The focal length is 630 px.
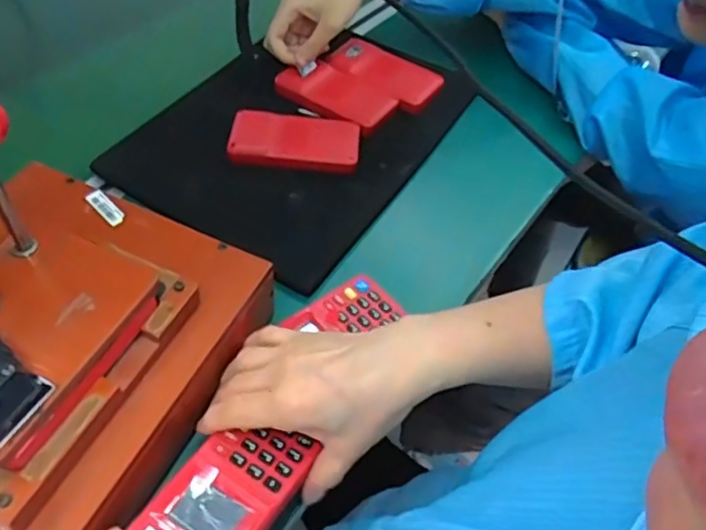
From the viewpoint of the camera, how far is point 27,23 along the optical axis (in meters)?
0.88

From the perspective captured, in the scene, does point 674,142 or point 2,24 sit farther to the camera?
point 2,24

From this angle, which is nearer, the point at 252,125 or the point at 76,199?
the point at 76,199

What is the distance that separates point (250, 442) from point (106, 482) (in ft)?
0.28

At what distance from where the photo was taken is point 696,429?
77 mm

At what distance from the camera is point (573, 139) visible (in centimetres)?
66.1

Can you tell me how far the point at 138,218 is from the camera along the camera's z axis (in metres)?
0.46

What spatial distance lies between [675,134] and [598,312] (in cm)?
27.0

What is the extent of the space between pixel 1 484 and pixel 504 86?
0.61 m

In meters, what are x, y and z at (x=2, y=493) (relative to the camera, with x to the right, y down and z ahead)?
(-0.177, 0.115, 0.316)

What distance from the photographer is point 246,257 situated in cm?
44.6

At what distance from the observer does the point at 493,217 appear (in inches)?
23.77

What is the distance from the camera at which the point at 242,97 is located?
2.024ft

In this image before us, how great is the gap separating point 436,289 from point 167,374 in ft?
0.88

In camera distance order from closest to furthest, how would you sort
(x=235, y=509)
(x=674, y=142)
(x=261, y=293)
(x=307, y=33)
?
1. (x=235, y=509)
2. (x=261, y=293)
3. (x=674, y=142)
4. (x=307, y=33)

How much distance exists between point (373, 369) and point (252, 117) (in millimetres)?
319

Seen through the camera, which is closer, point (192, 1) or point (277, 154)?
point (277, 154)

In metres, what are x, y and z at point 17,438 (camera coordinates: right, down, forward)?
(-0.170, 0.088, 0.317)

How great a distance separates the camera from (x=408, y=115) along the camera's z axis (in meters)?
0.66

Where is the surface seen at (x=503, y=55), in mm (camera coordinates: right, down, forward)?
(183, -254, 754)

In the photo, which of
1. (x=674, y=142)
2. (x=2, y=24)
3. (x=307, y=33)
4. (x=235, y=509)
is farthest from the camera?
(x=2, y=24)

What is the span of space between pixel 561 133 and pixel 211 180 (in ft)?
1.21

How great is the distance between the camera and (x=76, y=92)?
3.103 feet
